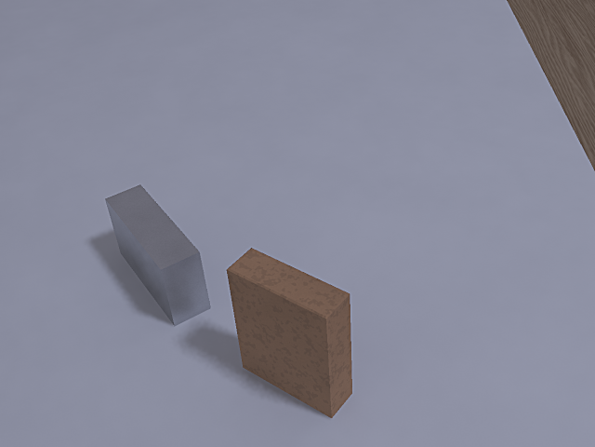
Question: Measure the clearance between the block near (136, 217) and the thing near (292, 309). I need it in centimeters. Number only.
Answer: 4.8

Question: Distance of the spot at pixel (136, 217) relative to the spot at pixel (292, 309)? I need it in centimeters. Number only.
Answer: 14.9

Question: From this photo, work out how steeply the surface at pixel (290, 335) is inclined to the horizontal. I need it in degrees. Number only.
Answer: 90

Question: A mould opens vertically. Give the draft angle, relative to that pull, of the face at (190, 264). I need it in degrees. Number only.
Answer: 0

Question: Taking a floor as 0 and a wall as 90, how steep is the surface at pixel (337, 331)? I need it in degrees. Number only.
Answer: 90

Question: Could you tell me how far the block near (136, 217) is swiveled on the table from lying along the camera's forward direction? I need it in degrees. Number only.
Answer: 31

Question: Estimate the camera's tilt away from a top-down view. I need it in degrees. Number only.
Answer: 51

